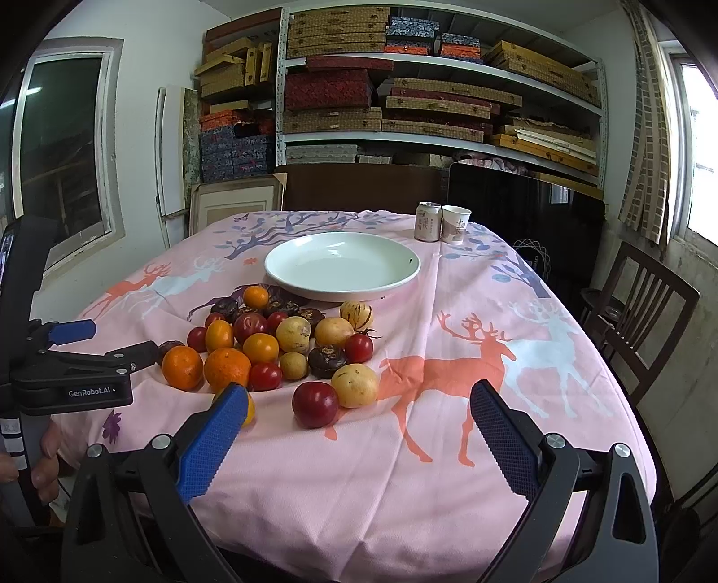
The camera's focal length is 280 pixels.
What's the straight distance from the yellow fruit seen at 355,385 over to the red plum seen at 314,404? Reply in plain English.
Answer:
Best guess: 40 mm.
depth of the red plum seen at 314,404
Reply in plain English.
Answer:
Roughly 202 mm from the viewpoint.
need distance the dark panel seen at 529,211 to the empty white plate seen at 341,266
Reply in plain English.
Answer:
They're about 1191 mm apart.
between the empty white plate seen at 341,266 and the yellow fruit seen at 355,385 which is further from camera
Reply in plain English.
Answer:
The empty white plate is further.
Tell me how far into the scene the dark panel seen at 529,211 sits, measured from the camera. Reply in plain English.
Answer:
Looks like 1160 mm.
